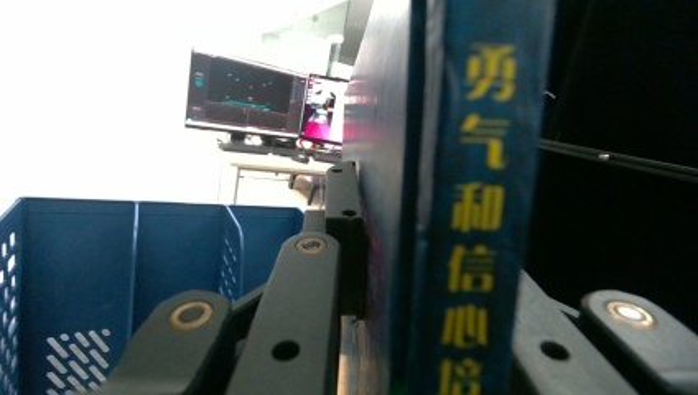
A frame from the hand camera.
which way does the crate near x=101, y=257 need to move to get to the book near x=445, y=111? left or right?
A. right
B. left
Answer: A. right
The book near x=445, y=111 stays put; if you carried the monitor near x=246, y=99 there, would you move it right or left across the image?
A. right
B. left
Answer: A. right
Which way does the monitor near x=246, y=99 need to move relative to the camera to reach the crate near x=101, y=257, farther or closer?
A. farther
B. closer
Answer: B. closer
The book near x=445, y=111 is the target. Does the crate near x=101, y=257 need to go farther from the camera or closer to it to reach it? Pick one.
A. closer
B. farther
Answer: A. closer
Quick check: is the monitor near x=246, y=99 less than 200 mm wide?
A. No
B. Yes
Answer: A. No
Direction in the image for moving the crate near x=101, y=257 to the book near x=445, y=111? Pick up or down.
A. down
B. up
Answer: B. up
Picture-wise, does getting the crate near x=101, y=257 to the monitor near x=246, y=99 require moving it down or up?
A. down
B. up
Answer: B. up
